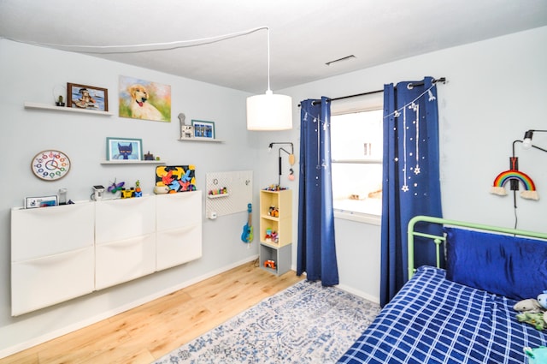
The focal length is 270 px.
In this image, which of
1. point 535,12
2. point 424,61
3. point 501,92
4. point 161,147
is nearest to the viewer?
point 535,12

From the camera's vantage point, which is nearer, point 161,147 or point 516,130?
point 516,130

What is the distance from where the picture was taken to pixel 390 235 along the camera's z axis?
243 centimetres

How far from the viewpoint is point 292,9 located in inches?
63.0

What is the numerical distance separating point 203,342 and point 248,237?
168 cm

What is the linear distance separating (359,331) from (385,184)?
1.30 meters

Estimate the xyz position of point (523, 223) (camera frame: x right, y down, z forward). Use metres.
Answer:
(1.79, 0.30, 1.91)

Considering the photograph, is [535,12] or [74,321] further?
[74,321]

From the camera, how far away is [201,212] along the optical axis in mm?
3074

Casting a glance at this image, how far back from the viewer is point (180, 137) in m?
2.97

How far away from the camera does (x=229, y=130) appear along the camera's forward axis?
11.4ft

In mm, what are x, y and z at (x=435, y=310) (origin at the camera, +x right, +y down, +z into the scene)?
(932, 737, 1535)

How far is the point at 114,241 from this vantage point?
2.42m

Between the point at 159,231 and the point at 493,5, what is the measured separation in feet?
10.2

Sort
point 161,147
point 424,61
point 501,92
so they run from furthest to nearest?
point 161,147
point 424,61
point 501,92

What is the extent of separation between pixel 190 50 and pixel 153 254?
1.95 metres

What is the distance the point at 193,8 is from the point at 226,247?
8.94ft

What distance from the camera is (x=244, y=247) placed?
3.75 m

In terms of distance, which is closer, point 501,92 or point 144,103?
point 501,92

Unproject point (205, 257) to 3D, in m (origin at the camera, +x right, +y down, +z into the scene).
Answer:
(-0.84, 0.93, 3.30)

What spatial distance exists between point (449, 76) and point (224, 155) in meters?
2.49

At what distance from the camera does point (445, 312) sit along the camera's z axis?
4.99ft

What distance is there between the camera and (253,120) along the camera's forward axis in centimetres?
166
